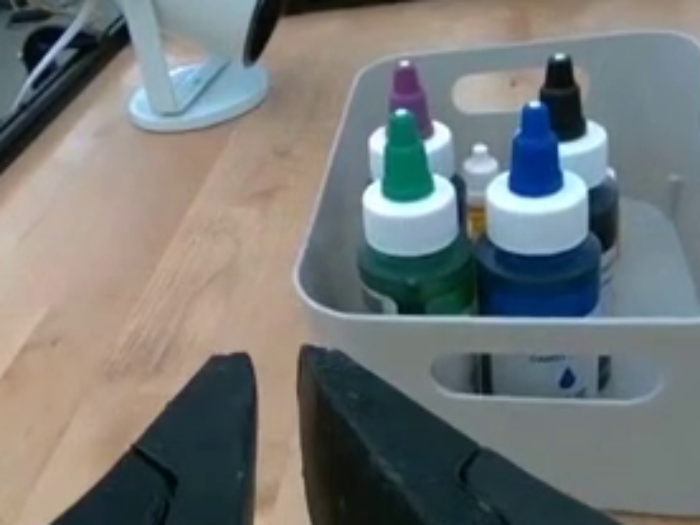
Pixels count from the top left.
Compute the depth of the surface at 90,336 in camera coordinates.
Depth: 38.0 centimeters.
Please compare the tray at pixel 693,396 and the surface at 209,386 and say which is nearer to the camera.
That would be the surface at 209,386.
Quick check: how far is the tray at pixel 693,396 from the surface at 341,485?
Straight line: 17.9 centimeters.
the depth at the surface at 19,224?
It's 47.9 centimeters away.
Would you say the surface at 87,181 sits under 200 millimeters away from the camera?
Nope
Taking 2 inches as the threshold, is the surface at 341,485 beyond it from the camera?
Yep
